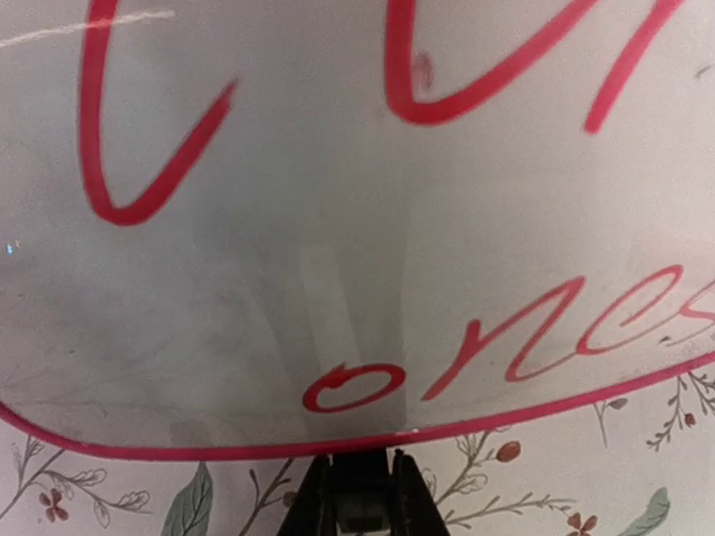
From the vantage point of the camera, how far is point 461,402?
78mm

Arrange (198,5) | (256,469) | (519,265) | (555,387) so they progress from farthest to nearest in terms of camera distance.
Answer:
(256,469), (555,387), (519,265), (198,5)

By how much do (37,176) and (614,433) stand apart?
5.90 inches

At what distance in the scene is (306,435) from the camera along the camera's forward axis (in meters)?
0.08

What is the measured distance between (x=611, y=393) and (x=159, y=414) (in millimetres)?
125

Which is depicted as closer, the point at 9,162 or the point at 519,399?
the point at 9,162

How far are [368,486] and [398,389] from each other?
0.03m

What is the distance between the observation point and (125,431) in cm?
7.6

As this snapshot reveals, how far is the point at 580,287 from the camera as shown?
0.178ft

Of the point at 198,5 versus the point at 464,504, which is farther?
the point at 464,504

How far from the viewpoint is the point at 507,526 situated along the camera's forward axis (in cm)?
9.8

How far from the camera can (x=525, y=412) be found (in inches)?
3.51

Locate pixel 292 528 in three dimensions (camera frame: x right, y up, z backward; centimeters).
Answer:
(-1.2, -4.7, -6.3)

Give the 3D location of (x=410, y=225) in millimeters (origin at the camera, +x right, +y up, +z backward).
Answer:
(5, 4, -42)

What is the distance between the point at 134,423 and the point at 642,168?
96mm

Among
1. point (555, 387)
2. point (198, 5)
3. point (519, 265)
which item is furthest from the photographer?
point (555, 387)

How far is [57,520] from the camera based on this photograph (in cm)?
9.1

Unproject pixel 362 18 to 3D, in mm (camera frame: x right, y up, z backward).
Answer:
(0, 19, -27)

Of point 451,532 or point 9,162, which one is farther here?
point 451,532

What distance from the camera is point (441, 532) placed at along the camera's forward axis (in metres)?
0.06

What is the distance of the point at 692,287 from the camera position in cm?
6.0

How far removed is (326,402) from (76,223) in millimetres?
50

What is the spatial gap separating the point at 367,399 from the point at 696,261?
0.06 metres
